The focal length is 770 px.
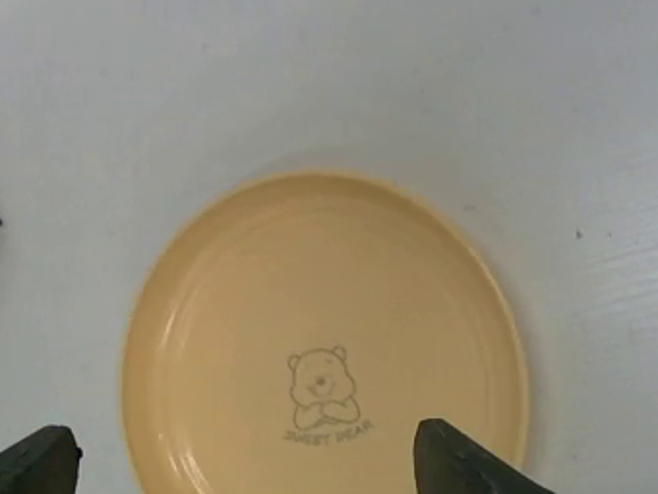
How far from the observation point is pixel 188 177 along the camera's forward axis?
414 millimetres

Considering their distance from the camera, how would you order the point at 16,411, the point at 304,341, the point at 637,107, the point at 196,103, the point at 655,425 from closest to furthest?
the point at 655,425, the point at 637,107, the point at 304,341, the point at 196,103, the point at 16,411

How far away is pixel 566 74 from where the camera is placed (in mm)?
326

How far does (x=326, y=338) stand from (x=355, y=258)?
0.127ft

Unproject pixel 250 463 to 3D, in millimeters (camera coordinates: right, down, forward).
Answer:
(-38, 105, 361)

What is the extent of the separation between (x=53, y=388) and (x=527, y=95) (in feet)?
1.010

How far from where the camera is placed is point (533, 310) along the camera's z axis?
1.045 feet

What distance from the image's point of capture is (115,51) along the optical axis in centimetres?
45.4

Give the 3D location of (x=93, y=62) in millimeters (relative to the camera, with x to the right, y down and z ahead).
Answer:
(-140, -109, 461)

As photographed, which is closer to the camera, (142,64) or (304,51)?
(304,51)

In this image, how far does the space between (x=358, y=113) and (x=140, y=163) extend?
13.7cm

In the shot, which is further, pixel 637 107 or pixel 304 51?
pixel 304 51

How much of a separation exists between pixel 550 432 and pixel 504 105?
137 mm

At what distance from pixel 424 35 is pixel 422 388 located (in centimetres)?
15.7

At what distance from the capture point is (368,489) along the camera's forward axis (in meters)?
0.331

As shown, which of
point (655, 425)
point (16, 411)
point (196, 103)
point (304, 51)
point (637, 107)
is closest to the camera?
point (655, 425)

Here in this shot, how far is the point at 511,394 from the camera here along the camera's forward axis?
30.9cm

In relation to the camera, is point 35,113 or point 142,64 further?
point 35,113

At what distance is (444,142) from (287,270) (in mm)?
92

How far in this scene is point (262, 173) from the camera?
0.391 metres

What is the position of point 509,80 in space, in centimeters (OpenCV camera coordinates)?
(7.5, -6.9, 33.7)

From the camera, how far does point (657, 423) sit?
290 millimetres

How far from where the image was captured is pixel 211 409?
0.376 meters
